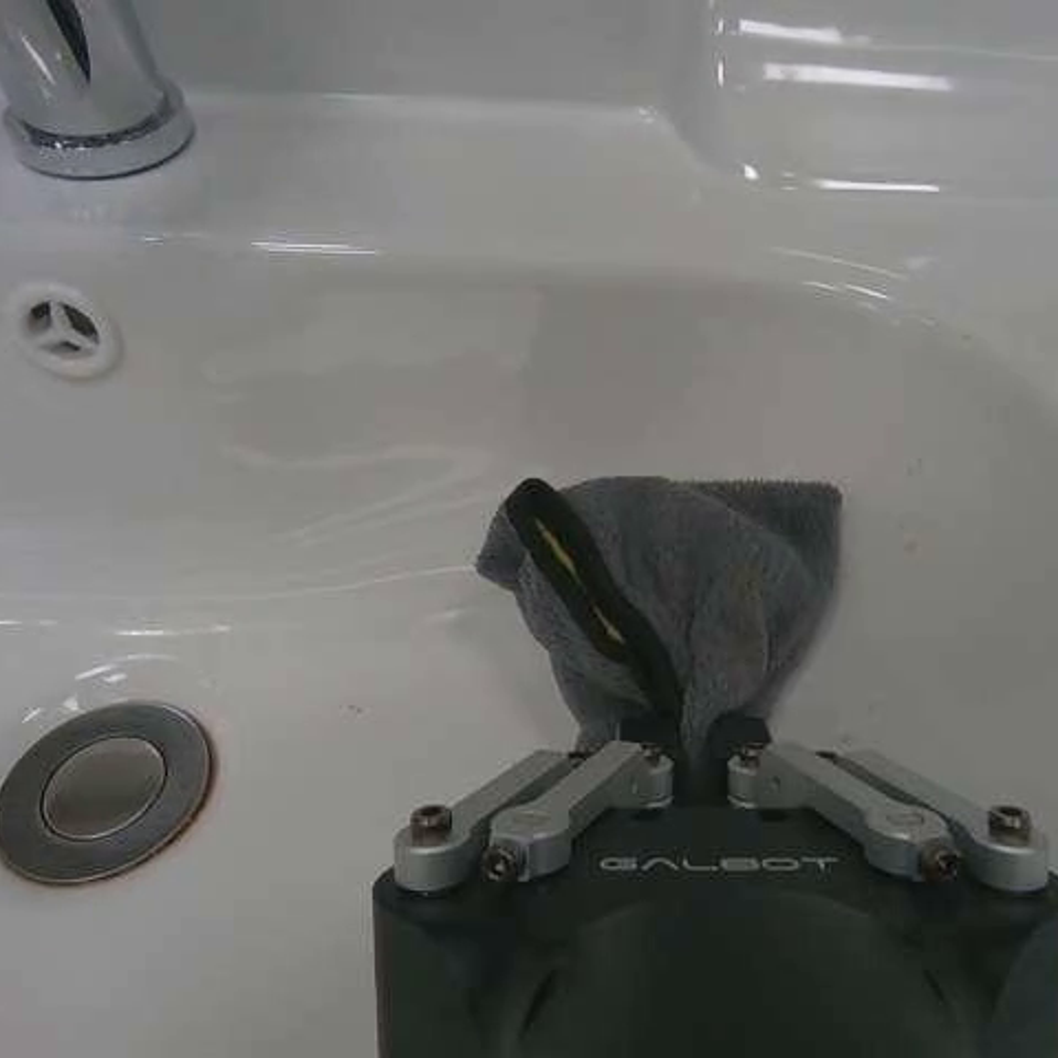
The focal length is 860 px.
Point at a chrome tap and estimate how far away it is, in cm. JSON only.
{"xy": [95, 111], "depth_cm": 24.9}
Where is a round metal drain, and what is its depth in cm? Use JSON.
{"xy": [115, 781], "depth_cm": 26.1}
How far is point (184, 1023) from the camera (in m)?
0.218
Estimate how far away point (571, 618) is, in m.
0.193
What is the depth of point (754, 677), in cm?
18.5
